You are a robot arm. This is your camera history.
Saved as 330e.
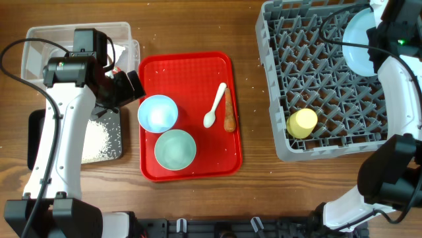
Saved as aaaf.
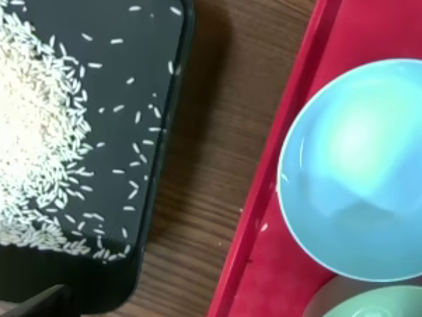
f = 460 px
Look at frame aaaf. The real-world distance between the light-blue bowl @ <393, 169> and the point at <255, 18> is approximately 12.0 centimetres.
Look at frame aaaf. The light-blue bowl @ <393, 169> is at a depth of 26.2 centimetres.
